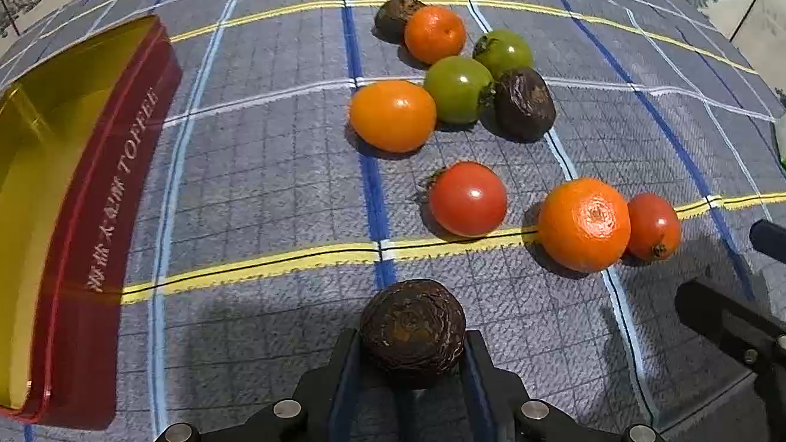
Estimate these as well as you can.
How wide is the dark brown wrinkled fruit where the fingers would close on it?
32 mm
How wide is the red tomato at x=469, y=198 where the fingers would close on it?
32 mm
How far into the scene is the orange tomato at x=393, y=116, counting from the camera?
150 mm
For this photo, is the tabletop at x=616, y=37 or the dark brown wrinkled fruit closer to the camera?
the dark brown wrinkled fruit
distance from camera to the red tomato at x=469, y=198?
136 mm
